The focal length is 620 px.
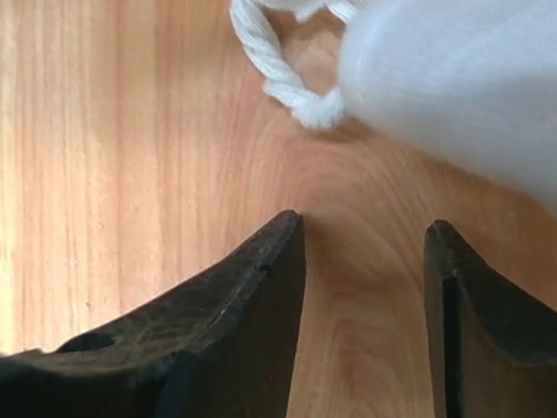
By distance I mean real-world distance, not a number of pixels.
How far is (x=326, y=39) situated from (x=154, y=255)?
67 mm

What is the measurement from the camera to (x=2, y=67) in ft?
0.506

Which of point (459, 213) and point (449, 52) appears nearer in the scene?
point (449, 52)

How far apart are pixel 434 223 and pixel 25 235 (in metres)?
0.096

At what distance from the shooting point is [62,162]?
15.6 centimetres

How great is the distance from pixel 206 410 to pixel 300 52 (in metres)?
0.098

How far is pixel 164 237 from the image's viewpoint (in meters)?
0.157

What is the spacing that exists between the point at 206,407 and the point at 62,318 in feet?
0.312

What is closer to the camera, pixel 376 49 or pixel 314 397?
pixel 376 49

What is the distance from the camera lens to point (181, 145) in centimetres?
15.5

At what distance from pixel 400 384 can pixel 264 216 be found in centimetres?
5.5

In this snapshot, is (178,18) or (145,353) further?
(178,18)

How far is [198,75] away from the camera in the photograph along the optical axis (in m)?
0.153

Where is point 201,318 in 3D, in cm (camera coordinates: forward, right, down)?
(9.1, -1.0, 1.5)

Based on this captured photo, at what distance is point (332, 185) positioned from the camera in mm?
154

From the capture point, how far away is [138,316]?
0.315 feet

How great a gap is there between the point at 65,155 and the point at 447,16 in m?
0.103

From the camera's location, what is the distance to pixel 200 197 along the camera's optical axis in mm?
156

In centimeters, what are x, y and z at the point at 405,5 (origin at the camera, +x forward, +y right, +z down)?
(8.9, 1.9, -3.1)

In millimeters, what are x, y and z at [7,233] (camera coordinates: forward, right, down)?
(158, -62, 5)

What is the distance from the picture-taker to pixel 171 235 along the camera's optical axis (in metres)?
0.157
